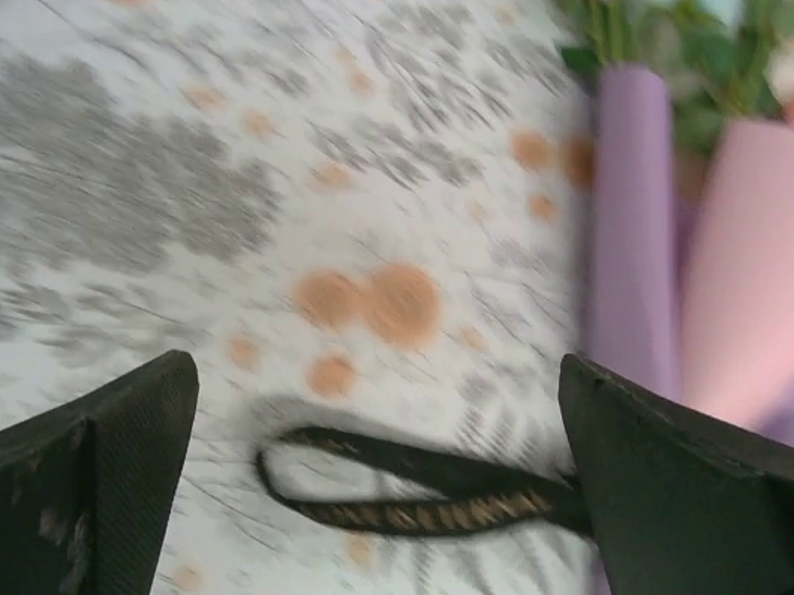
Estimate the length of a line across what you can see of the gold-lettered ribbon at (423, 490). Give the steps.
Actual size ≈ 4.1 cm
Endpoints: (415, 536), (432, 450)
Size in pixels = √((432 - 415)² + (536 - 450)²) = 88 px
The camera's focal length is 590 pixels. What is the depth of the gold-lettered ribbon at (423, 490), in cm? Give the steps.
Distance from the camera = focal length · actual size / size in pixels = 590 · 4.1 / 88 = 27.5 cm
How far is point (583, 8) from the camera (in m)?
0.40
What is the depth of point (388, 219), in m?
0.32
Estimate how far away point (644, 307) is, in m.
0.31
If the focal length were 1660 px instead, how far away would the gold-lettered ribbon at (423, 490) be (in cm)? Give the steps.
Distance from the camera = focal length · actual size / size in pixels = 1660 · 4.1 / 88 = 77.3 cm
